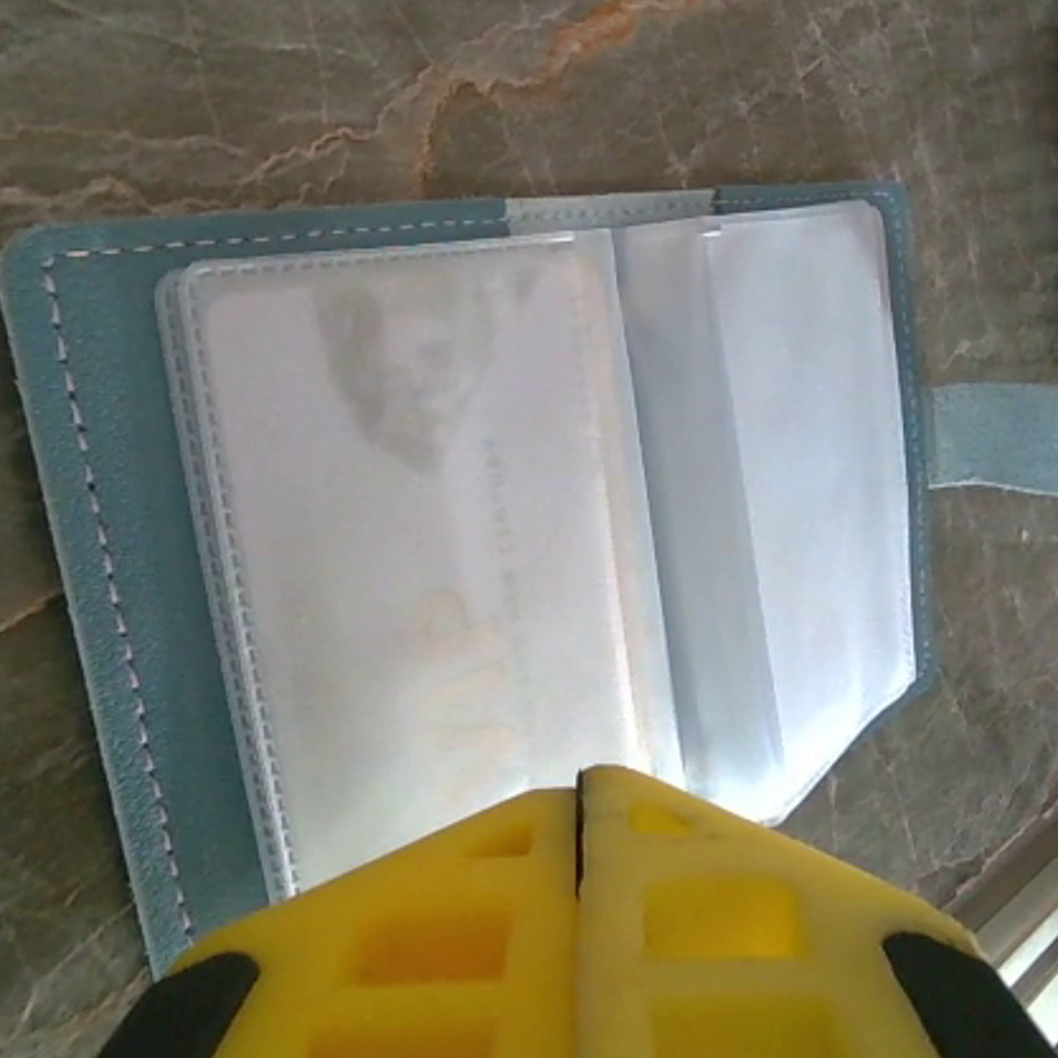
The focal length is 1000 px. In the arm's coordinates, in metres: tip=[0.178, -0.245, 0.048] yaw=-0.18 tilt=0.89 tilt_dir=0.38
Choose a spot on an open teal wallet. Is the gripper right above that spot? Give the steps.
Open teal wallet: at (473, 582)
Going straight down, the gripper lands at: (413, 757)
Error right in the picture ≈ 0.009 m
Error up in the picture ≈ 0.019 m
Picture right, in the arm's axes = (cos(yaw), sin(yaw)) = (cos(-0.18), sin(-0.18)) = (0.984, -0.179)
Picture up, in the arm's axes = (-sin(yaw), cos(yaw)) = (0.179, 0.984)
Move = error right · picture right + error up · picture up = 0.009 · (0.984, -0.179) + 0.019 · (0.179, 0.984) = (0.012, 0.017) m
Goal = tip + move = (0.178, -0.245) + (0.012, 0.017) = (0.190, -0.228) m
Length of the move = √(0.012² + 0.017²) = 0.021 m
Lined up (within 0.02 m)? 0.021 ≥ 0.02, so no
